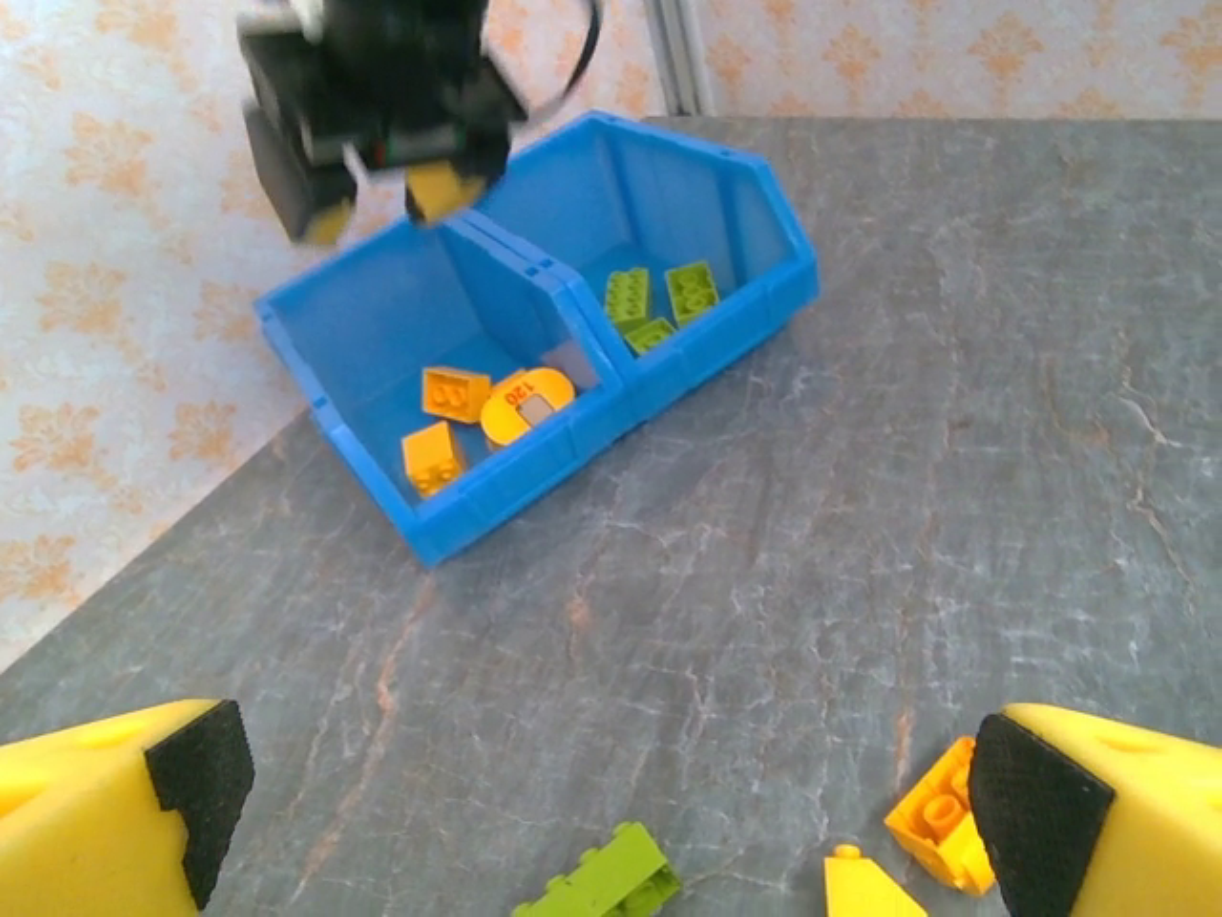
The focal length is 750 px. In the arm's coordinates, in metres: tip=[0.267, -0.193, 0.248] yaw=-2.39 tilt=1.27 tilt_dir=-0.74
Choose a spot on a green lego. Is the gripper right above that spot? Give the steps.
Green lego: at (625, 877)
Spot straight below the gripper: below the image
Error right in the image: about -0.051 m
Error up in the image: about 0.049 m
Image right, in the arm's axes = (cos(yaw), sin(yaw)) = (cos(-2.39), sin(-2.39)) = (-0.731, -0.683)
Image up, in the arm's axes = (-sin(yaw), cos(yaw)) = (0.683, -0.731)
Move = error right * image right + error up * image up = -0.051 * (-0.731, -0.683) + 0.049 * (0.683, -0.731) = (0.071, -0.001) m
Target = tip + move = (0.267, -0.193) + (0.071, -0.001) = (0.338, -0.194) m
Distance to move = sqrt(0.071^2 + (-0.001)^2) = 0.071 m
Lined up (within 0.02 m)? 0.071 >= 0.02, so no
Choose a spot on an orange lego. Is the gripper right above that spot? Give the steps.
Orange lego: at (434, 459)
Spot straight below the gripper: below the image
Error right in the image: about -0.167 m
Error up in the image: about 0.297 m
Image right, in the arm's axes = (cos(yaw), sin(yaw)) = (cos(-2.39), sin(-2.39)) = (-0.731, -0.683)
Image up, in the arm's axes = (-sin(yaw), cos(yaw)) = (0.683, -0.731)
Move = error right * image right + error up * image up = -0.167 * (-0.731, -0.683) + 0.297 * (0.683, -0.731) = (0.325, -0.103) m
Target = tip + move = (0.267, -0.193) + (0.325, -0.103) = (0.592, -0.296) m
Distance to move = sqrt(0.325^2 + (-0.103)^2) = 0.341 m
Lined up (within 0.02 m)? 0.341 >= 0.02, so no
